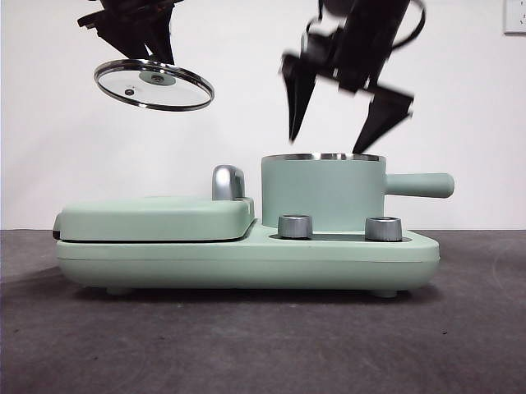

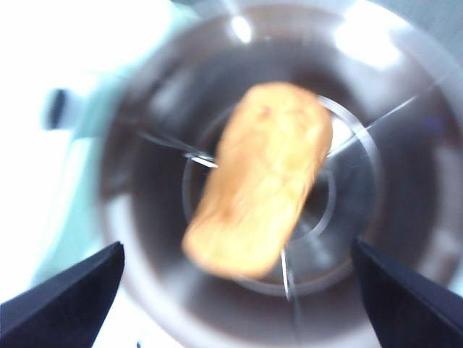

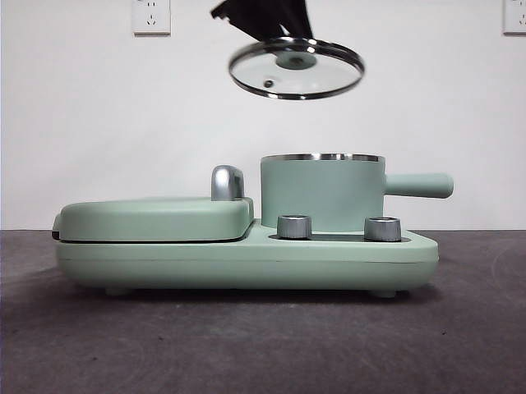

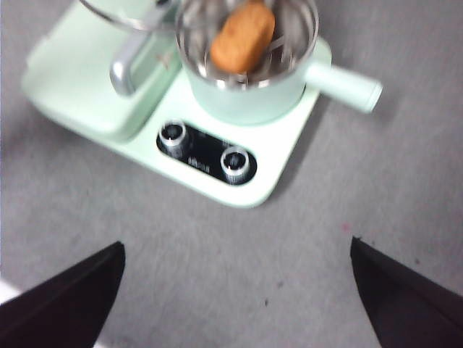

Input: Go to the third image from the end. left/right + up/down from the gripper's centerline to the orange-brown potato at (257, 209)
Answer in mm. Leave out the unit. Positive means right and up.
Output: (7, 10)
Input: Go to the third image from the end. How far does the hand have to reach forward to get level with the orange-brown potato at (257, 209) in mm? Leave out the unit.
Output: 15
